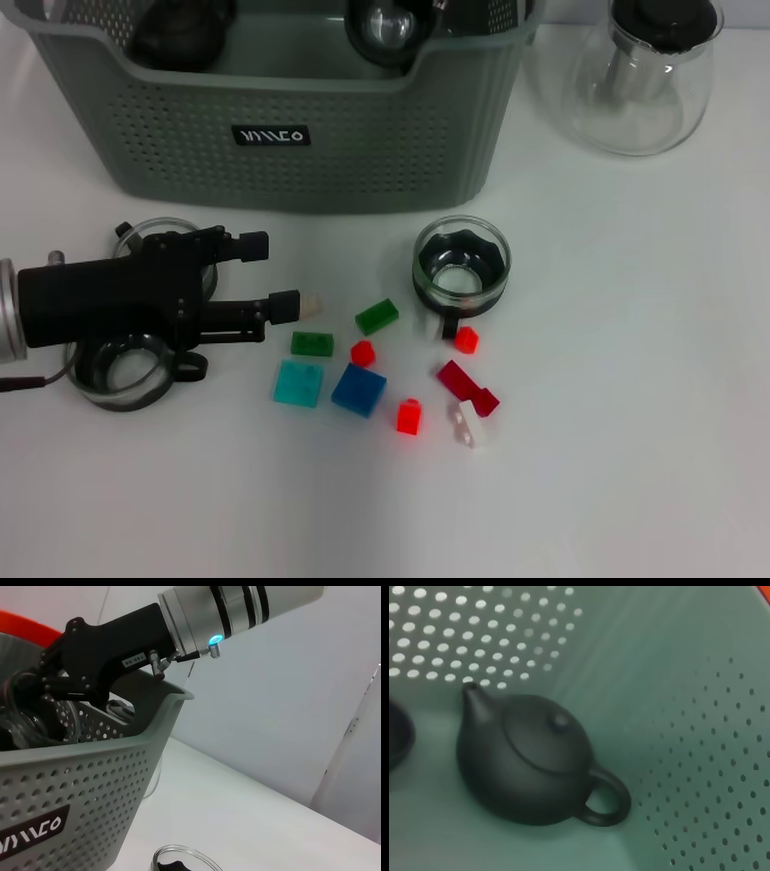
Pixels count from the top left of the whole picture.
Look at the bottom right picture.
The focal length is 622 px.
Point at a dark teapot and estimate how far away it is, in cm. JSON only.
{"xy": [527, 763], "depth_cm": 32.8}
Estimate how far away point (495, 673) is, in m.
0.357
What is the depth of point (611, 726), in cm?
38.2
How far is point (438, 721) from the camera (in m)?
0.359
